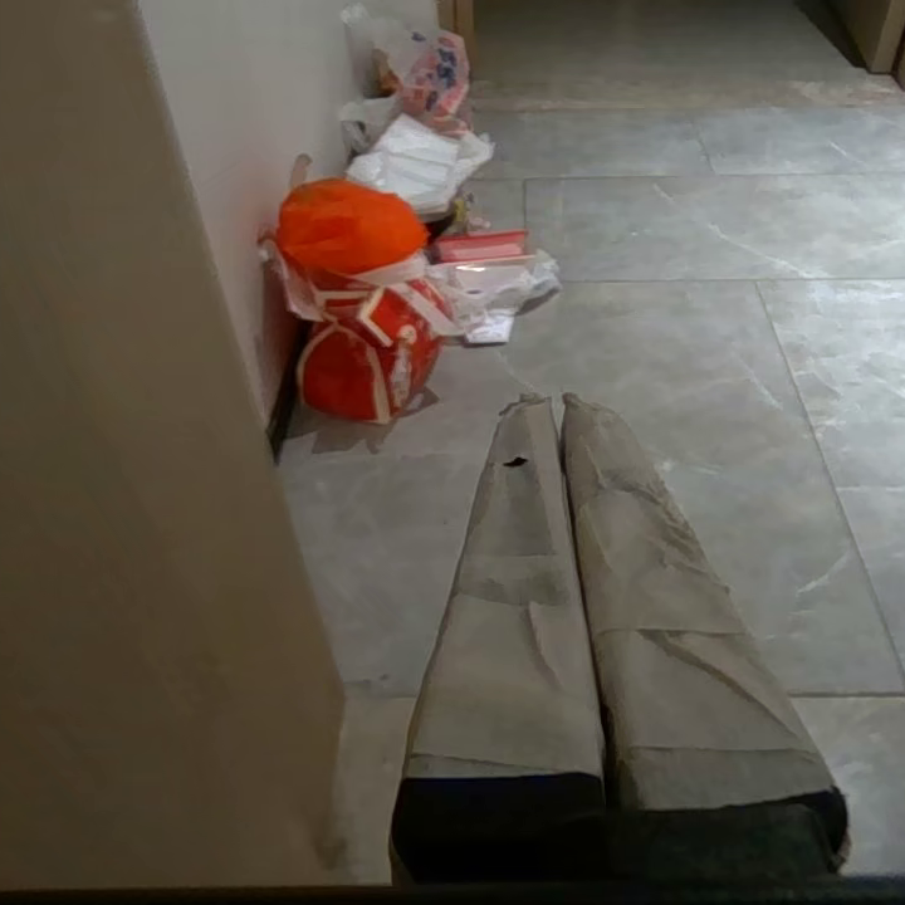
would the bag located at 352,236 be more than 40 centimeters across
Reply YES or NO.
NO.
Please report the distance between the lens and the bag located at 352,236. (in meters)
~1.031 meters.
